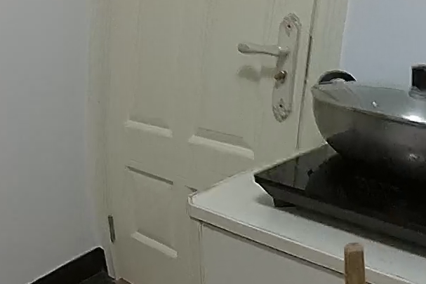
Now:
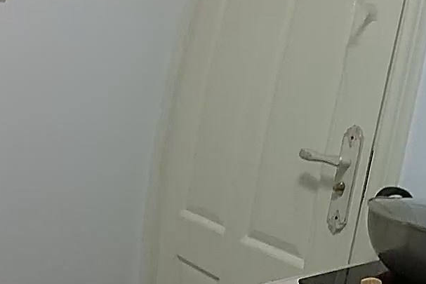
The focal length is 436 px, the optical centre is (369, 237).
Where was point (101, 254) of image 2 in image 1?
[54, 183]
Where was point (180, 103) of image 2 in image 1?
[111, 17]
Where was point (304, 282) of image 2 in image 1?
[259, 176]
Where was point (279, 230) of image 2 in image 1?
[225, 125]
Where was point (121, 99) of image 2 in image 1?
[51, 25]
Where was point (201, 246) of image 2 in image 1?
[150, 153]
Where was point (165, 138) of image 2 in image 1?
[101, 54]
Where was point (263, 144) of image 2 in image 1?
[200, 43]
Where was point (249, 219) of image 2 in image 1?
[194, 119]
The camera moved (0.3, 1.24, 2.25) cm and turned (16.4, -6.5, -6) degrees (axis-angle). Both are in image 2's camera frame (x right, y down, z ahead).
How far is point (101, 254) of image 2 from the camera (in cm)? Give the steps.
Match in image 1: (54, 183)
Lens distortion: too large to triangulate
Estimated depth ~ 136.7 cm
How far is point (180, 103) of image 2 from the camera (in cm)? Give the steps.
Match in image 1: (111, 17)
Lens distortion: too large to triangulate
Estimated depth ~ 134.2 cm
